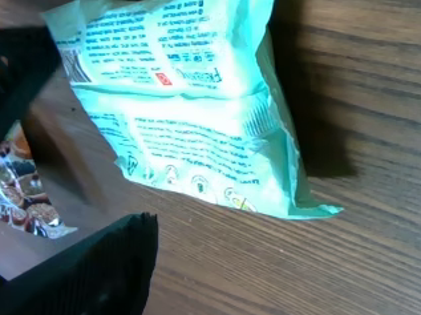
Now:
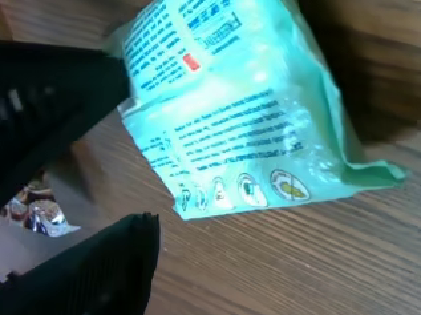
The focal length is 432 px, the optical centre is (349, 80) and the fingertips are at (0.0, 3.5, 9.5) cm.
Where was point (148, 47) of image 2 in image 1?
[116, 49]
